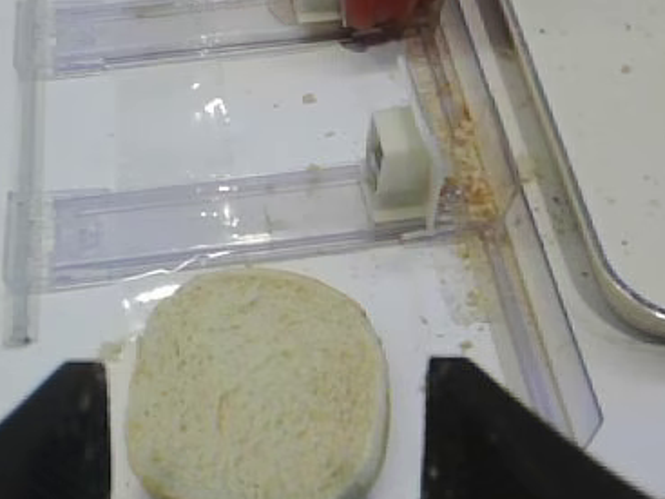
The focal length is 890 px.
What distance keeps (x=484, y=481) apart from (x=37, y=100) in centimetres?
30.4

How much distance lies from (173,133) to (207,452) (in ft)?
0.450

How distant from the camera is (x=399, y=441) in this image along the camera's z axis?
11.22 inches

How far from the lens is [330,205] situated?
0.332 m

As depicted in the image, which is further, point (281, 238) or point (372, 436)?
point (281, 238)

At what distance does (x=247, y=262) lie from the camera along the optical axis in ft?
1.042

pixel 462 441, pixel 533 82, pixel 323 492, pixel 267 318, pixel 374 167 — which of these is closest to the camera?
pixel 462 441

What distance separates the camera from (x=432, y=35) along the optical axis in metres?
0.379

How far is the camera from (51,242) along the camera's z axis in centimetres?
31.9

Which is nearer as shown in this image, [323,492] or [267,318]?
[323,492]

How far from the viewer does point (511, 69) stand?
36.8 centimetres

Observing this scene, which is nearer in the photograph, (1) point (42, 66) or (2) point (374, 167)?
(2) point (374, 167)

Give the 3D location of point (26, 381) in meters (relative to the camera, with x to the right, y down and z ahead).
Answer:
(-0.102, 0.044, 0.290)

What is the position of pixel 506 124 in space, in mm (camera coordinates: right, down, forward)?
(68, -49, 354)

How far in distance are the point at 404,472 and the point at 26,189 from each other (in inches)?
6.84

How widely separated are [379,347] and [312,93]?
122 millimetres

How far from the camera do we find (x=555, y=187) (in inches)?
13.34

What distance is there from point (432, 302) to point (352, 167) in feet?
0.208

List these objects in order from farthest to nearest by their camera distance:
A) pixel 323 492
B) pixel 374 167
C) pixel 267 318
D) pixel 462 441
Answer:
pixel 374 167, pixel 267 318, pixel 323 492, pixel 462 441

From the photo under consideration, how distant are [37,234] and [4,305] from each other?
30 millimetres

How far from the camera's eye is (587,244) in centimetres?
31.9

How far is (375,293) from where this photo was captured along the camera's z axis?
31.3 centimetres

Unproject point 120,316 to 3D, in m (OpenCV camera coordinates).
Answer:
(-0.074, 0.023, 0.304)
